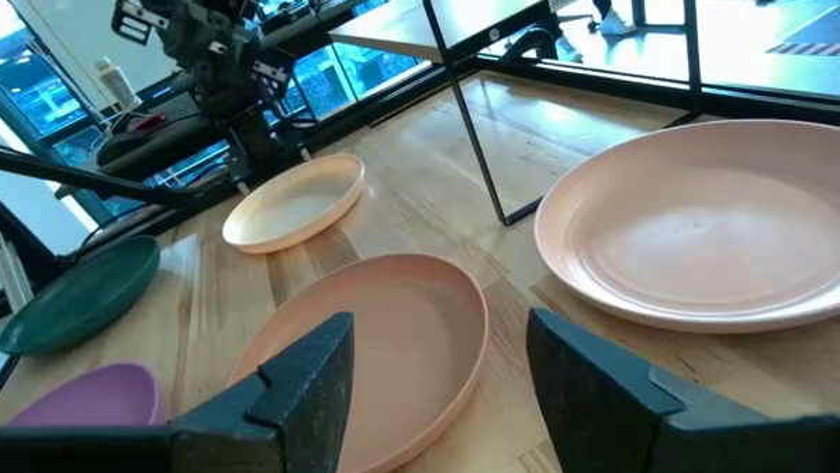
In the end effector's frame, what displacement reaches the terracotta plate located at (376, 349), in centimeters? 2.7 cm to the left, 12.0 cm down, 17.8 cm forward
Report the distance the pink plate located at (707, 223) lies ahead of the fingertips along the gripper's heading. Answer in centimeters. approximately 18.6 cm
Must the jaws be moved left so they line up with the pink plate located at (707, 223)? no
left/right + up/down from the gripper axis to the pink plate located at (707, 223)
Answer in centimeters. 18.8 cm to the right, 3.0 cm down
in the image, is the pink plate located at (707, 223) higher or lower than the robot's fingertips higher
